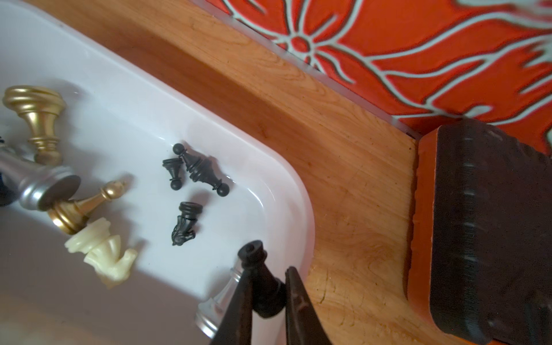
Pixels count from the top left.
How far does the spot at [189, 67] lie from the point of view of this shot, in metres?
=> approx. 0.196 m
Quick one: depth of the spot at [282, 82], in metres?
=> approx. 0.221 m
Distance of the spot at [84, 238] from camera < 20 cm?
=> yep
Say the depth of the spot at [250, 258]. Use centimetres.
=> approx. 8.5 cm
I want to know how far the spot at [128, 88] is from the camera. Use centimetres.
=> approx. 13.0 cm
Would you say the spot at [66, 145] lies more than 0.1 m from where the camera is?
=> yep
